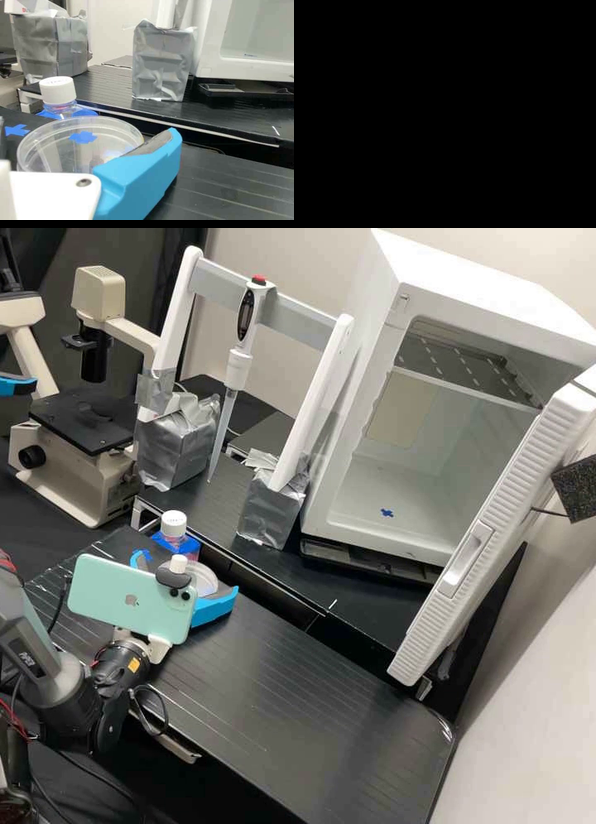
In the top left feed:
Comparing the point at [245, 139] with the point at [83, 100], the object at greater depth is the point at [83, 100].
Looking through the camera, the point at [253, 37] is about 61 cm away.
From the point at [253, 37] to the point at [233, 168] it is 56 cm.
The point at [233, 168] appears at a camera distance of 18 cm.
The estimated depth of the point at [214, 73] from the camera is 34 cm.
